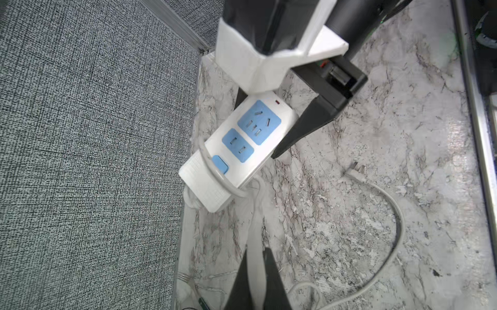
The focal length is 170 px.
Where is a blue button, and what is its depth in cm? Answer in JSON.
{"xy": [218, 162], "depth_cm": 18.4}
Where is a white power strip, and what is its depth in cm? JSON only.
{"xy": [244, 141], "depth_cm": 18.0}
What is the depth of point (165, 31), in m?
0.602
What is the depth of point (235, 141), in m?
0.181
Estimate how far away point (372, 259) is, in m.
0.321
